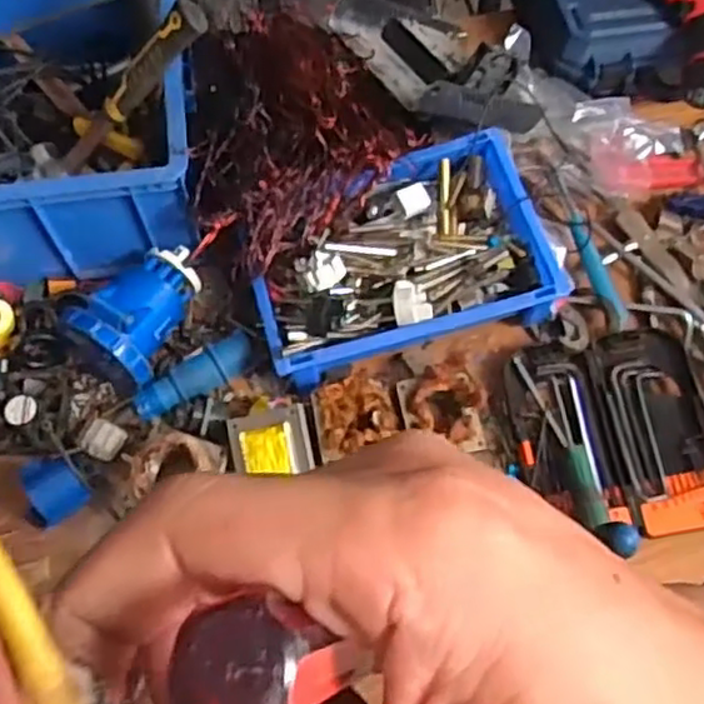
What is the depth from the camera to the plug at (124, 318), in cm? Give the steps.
Edge pixels: (188, 251), (92, 354)
Physical size across the view ≈ 14.4 cm
Size in pixels = √((188 − 92)² + (354 − 251)²) = 141 px
Focal length ≈ 800 px
Distance = focal length × physical size ÷ size in pixels = 800 × 14.4 ÷ 141 = 81.7 cm
